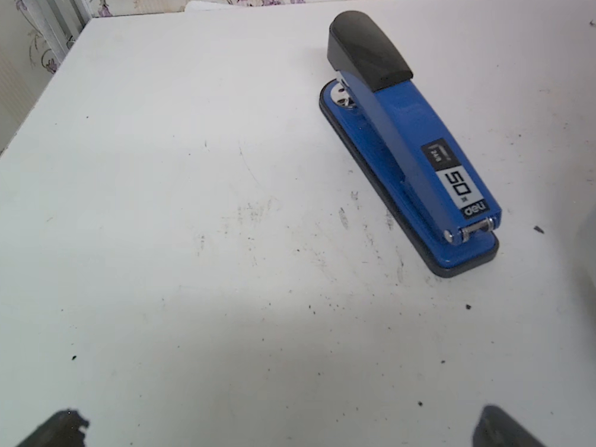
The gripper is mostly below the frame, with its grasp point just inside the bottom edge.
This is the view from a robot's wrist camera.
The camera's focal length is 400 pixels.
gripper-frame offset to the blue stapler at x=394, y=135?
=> Shift 0.058 m to the right, 0.025 m up and 0.131 m forward.
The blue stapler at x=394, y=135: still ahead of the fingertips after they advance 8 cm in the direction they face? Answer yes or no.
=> Yes
